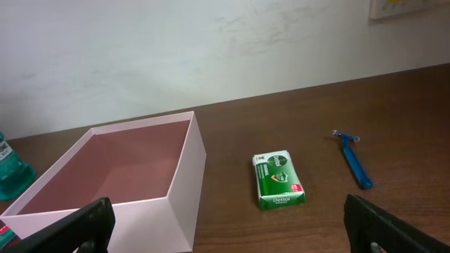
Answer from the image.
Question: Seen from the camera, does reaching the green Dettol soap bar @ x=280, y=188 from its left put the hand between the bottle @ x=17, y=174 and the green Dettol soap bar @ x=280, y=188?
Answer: yes

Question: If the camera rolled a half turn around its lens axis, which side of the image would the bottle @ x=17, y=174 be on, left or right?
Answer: right

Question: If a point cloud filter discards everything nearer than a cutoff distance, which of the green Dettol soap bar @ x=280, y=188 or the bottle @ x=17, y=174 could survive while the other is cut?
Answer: the bottle

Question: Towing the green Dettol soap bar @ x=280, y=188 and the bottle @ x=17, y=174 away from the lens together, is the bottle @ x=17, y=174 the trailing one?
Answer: no

